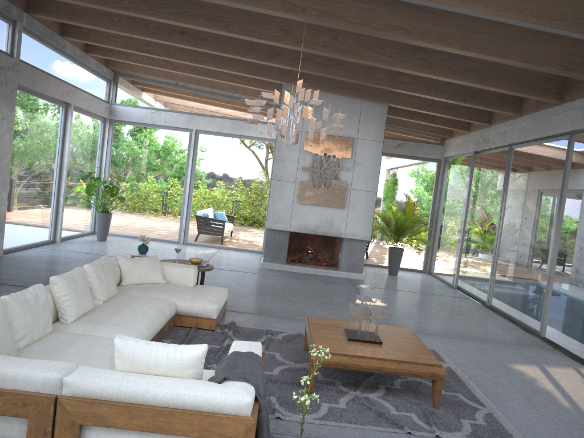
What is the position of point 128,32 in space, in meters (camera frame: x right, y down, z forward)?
(-2.50, -2.85, 7.73)

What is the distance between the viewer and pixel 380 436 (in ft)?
11.1

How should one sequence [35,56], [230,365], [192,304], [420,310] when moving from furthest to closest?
[35,56] > [420,310] > [192,304] > [230,365]

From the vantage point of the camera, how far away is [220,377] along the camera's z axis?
105 inches

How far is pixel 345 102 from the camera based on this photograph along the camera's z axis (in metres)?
9.59

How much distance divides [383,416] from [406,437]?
28cm

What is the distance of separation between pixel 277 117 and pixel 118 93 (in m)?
8.72

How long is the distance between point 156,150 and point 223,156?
155 centimetres

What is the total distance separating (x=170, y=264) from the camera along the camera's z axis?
19.7ft

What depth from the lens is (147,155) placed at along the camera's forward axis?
38.6 ft

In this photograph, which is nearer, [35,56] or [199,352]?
[199,352]

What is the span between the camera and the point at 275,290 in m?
7.80

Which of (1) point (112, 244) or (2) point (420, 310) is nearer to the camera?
(2) point (420, 310)

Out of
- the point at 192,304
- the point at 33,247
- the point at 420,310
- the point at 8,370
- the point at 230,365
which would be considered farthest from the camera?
the point at 33,247

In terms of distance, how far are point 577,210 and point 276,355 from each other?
39.4ft

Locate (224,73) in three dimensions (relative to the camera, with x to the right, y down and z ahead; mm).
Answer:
(-1325, -2881, 10001)

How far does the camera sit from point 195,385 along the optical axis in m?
2.56

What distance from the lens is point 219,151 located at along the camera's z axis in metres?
11.8

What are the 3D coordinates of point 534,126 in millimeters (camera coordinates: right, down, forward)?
(3561, -1363, 7439)

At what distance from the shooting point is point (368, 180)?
31.7ft

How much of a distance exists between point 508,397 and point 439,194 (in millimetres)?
7859

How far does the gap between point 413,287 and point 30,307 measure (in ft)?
24.6
